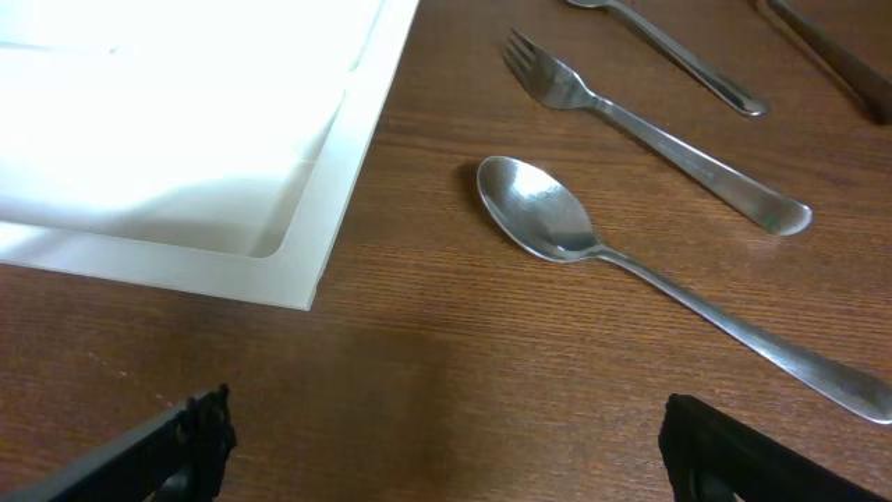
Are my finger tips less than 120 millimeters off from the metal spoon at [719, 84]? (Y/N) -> N
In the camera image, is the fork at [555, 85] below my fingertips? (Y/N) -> N
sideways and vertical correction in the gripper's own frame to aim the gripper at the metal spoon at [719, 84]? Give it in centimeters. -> right: 16.7 centimeters and up: 4.9 centimeters
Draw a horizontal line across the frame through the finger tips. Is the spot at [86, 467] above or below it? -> below
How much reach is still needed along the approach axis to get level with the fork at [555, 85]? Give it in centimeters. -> 21.1 centimeters
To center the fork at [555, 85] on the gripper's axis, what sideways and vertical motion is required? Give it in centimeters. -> right: 6.6 centimeters and up: 4.8 centimeters
